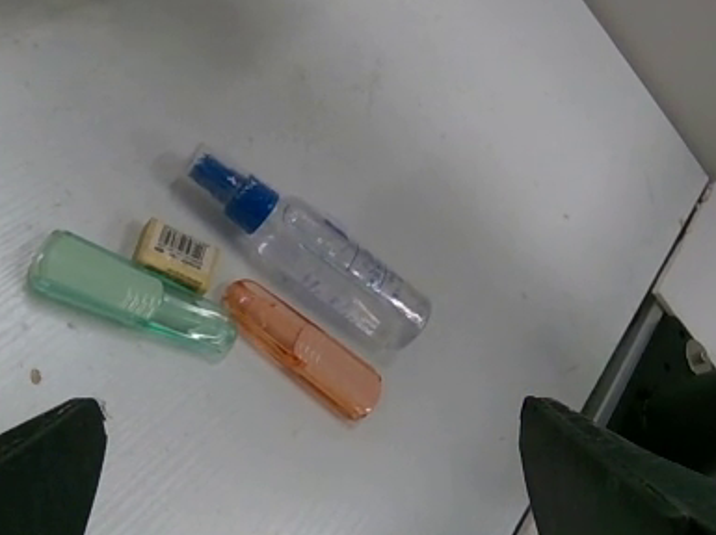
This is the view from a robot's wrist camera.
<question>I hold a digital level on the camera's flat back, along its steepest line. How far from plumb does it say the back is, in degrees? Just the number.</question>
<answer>46</answer>
